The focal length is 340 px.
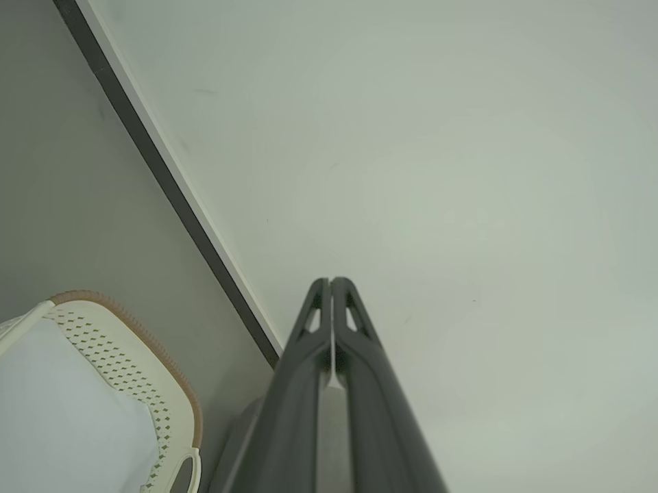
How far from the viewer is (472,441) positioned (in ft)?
3.491

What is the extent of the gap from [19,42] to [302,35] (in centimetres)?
44.8

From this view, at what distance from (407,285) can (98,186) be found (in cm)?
66.5

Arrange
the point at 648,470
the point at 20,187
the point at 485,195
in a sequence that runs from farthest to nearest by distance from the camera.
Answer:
the point at 648,470
the point at 485,195
the point at 20,187

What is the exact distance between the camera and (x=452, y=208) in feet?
2.279

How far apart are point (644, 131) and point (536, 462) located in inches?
42.31

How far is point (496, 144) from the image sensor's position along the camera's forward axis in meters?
0.626

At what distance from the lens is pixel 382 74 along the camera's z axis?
591 millimetres

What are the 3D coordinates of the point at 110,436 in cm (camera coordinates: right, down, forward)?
(-30.6, 26.6, 44.0)

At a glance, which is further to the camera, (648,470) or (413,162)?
(648,470)

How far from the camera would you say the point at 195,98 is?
2.114 ft

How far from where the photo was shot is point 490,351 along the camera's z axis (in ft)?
2.847

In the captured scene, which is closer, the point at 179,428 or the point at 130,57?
the point at 179,428

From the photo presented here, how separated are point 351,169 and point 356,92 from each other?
14.1cm

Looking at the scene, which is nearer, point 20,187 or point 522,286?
point 20,187

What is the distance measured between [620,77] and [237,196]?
2.398 feet

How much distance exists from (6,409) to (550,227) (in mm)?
909

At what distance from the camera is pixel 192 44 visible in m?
0.598

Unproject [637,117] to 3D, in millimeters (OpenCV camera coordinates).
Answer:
(538, -226, 575)

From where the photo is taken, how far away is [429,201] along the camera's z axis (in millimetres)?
693

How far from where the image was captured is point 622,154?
0.607m

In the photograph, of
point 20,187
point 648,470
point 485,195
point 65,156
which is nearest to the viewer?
point 20,187

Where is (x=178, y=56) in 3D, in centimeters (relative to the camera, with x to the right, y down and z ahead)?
(-27.4, -34.7, 61.0)
